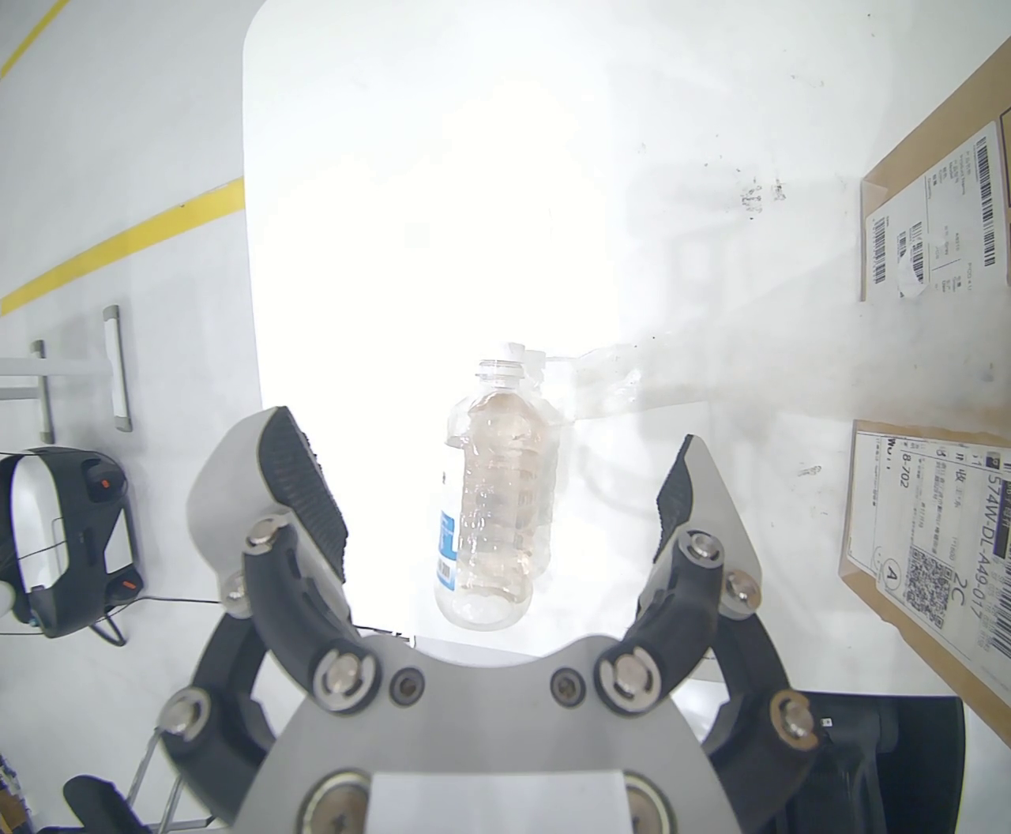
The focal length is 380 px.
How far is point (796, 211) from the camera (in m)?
0.211
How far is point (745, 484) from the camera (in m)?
0.233
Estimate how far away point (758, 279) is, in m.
0.221
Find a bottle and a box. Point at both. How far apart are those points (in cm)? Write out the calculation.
Bottle: pixel (535, 360), depth ≈ 26.7 cm
Box: pixel (896, 534), depth ≈ 16.3 cm
Gap across the image ≈ 18.7 cm
Depth gap = 26.7 − 16.3 = 10.4 cm
Total distance = √(gap across the image² + depth gap²) = √(18.7² + 10.4²) = 21.4 cm
